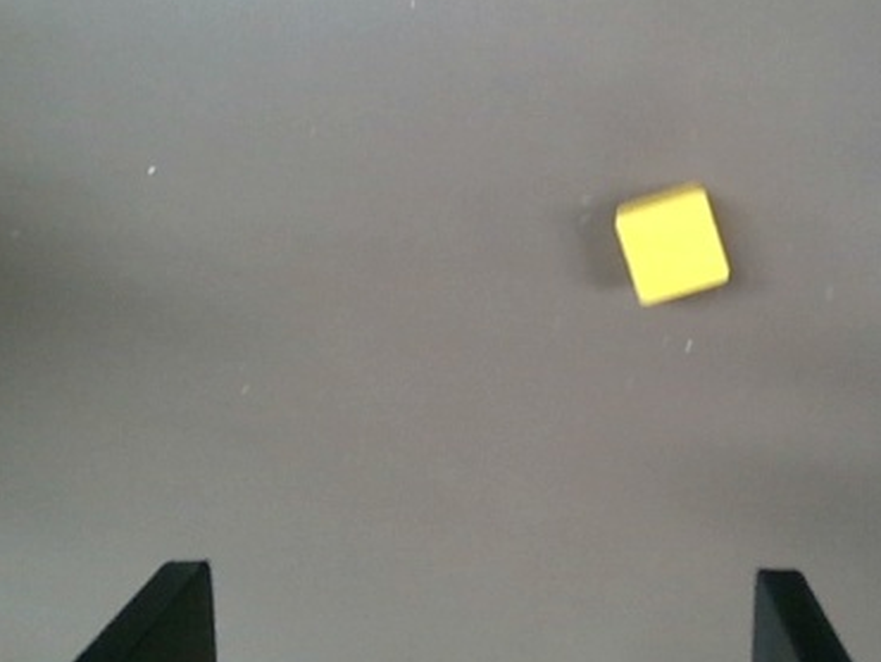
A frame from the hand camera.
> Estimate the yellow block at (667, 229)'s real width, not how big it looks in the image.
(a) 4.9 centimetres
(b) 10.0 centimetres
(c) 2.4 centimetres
a
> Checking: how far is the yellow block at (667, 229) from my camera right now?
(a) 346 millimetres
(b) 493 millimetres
b
